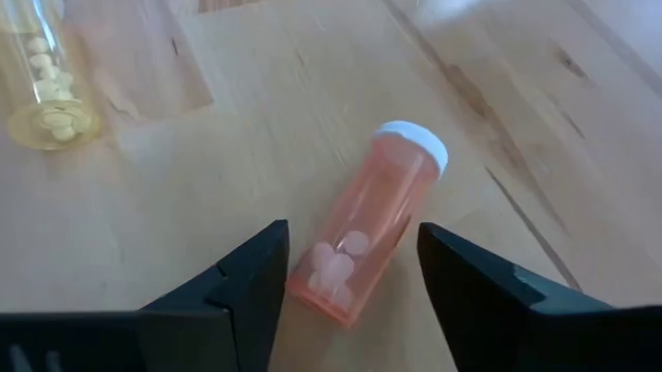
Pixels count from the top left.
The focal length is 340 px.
Which way could the orange bottle at column 341, row 267 slide in the image and risk hitting the small yellow bottle at column 54, row 122, right or left? left
A list of the two items meant to run from left to right was accidentally written right to left. Which item heads that mistaken list, the small yellow bottle at column 54, row 122 or the orange bottle at column 341, row 267? the orange bottle
To drag a selection box from the center of the white cap at column 417, row 133 to the center of the orange bottle at column 341, row 267 in top-origin pixel coordinates, would the y displacement be positive or negative? positive
